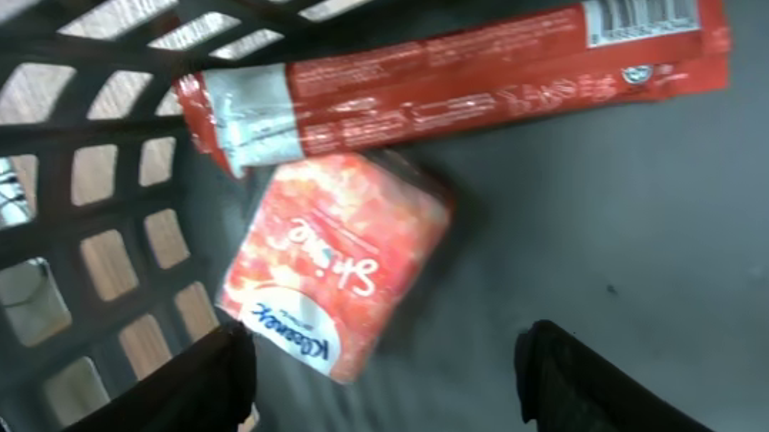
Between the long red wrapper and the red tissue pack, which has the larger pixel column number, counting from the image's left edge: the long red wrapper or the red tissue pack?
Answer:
the long red wrapper
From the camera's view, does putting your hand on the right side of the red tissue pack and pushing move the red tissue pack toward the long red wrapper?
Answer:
no
